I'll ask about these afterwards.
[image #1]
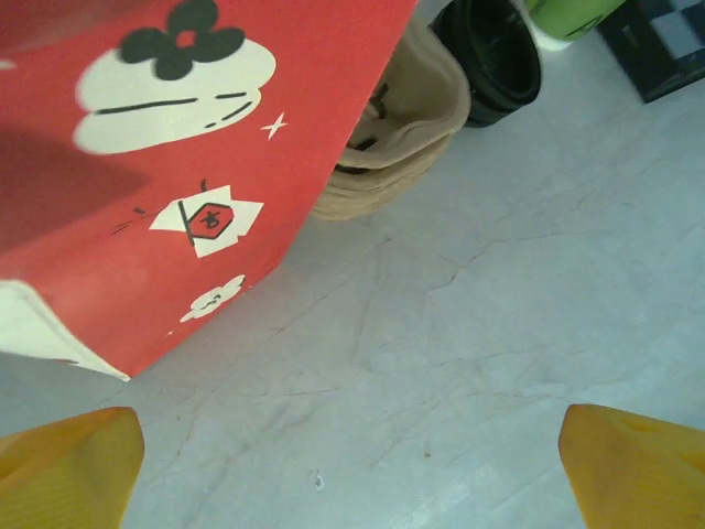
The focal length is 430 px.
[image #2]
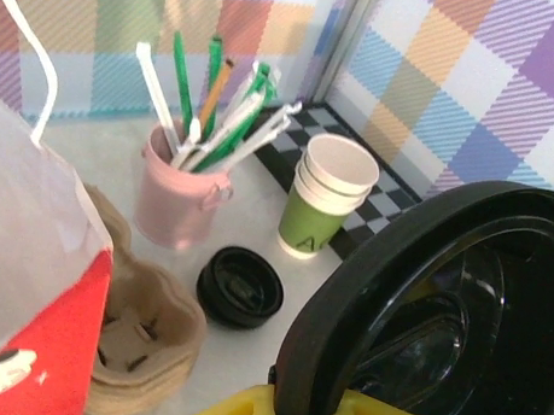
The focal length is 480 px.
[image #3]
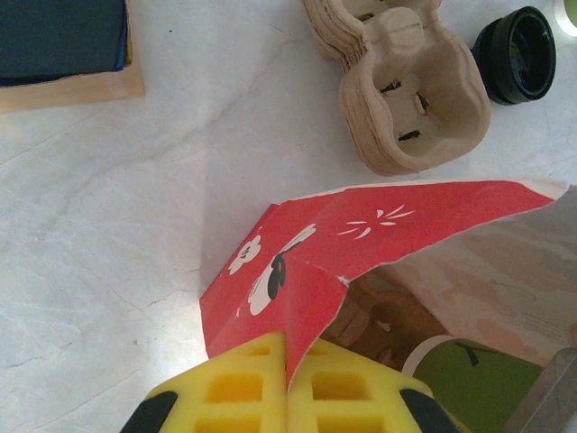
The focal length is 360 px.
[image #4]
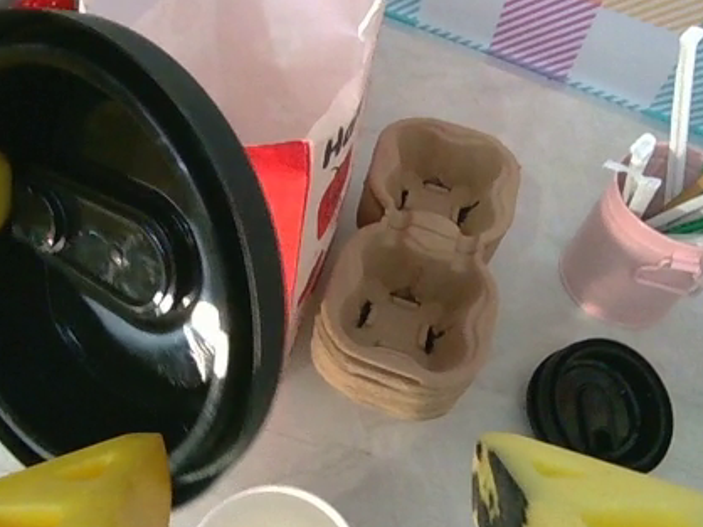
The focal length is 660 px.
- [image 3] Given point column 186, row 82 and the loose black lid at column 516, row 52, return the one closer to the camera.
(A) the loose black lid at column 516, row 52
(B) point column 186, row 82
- B
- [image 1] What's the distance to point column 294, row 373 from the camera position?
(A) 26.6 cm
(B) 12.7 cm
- A
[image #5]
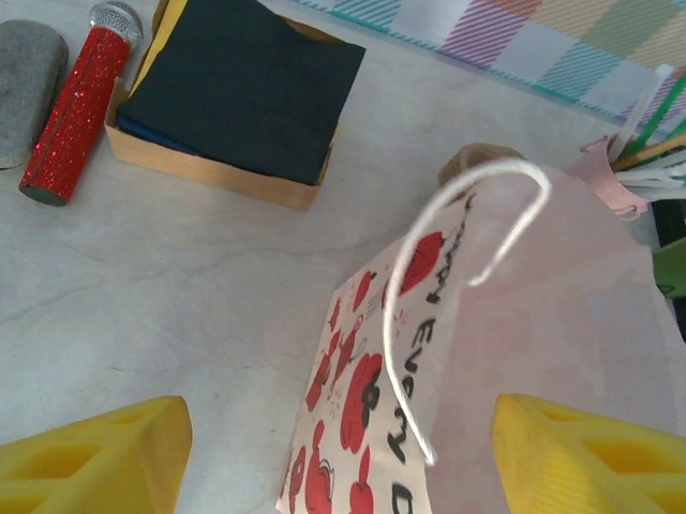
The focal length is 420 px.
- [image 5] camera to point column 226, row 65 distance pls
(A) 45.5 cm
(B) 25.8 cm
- A
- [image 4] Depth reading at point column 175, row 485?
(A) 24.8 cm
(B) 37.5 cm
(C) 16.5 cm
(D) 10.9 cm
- D
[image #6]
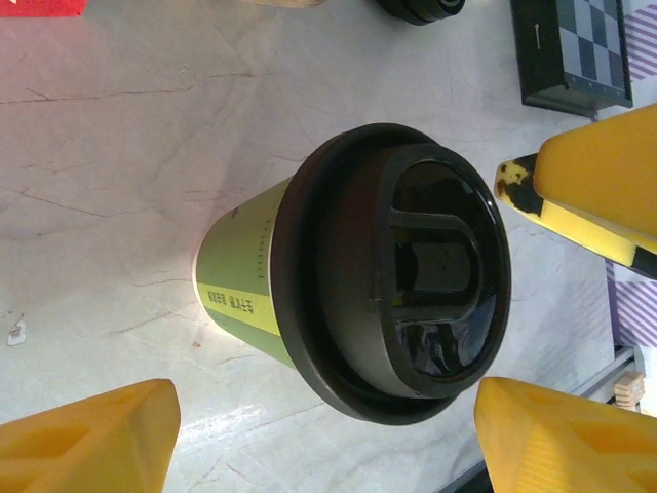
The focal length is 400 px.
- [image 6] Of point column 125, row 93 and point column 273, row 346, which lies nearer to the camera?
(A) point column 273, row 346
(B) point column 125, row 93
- A
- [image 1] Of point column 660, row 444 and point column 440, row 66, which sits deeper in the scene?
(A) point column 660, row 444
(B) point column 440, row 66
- B
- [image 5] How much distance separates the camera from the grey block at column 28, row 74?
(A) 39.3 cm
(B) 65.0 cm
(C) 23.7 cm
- A
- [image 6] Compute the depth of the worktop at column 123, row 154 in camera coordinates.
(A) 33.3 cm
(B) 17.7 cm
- B
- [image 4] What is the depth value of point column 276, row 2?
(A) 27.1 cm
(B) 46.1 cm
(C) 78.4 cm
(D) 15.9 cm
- B
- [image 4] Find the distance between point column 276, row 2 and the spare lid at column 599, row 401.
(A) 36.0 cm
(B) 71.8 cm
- A
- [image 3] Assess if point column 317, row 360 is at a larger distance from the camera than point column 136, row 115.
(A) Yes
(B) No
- B
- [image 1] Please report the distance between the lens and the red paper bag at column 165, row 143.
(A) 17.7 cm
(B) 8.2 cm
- B
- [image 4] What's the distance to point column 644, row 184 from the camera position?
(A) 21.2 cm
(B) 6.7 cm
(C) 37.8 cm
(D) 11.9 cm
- C
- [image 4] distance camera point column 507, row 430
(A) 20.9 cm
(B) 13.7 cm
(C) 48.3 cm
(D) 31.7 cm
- C
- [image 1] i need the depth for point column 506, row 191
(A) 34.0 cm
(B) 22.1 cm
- A
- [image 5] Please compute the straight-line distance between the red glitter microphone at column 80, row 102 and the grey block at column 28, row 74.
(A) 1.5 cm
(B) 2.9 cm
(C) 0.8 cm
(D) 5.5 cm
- D
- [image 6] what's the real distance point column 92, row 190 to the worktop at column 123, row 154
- 2.1 cm
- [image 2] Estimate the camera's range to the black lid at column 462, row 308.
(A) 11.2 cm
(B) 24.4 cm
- A
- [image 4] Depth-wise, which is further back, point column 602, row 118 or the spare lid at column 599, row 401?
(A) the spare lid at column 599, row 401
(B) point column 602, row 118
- B
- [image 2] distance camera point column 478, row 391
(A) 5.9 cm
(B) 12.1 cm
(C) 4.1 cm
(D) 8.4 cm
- B
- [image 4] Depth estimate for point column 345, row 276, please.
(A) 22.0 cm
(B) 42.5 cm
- B
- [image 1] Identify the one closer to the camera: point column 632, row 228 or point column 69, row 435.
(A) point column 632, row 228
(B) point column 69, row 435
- B
